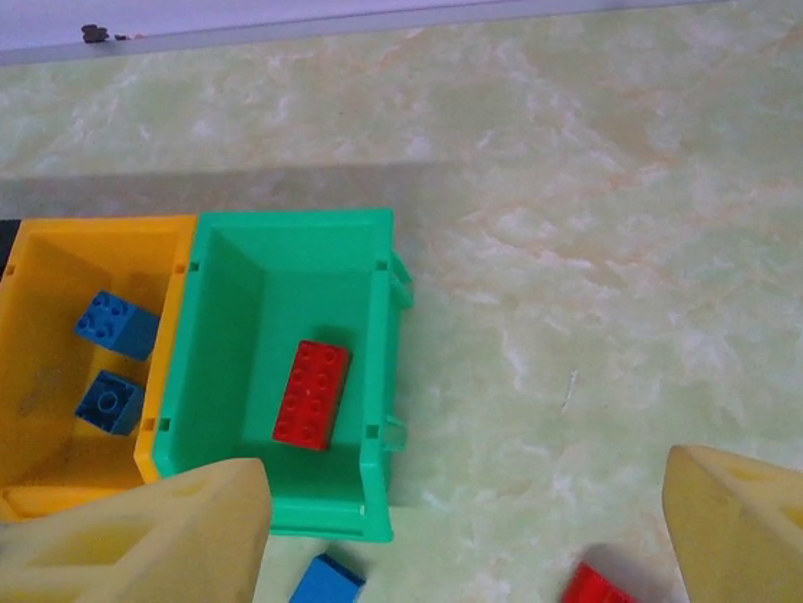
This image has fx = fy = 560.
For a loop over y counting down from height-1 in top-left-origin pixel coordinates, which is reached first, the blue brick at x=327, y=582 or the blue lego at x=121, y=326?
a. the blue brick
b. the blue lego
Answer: a.
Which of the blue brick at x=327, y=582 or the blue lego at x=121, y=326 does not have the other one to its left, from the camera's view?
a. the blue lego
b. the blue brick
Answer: a.
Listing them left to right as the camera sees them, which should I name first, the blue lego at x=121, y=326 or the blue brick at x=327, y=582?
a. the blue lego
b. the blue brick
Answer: a.
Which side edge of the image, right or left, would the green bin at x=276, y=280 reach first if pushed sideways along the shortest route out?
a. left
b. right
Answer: a.
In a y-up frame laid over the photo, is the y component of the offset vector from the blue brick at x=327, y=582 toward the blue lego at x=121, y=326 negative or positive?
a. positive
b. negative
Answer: a.
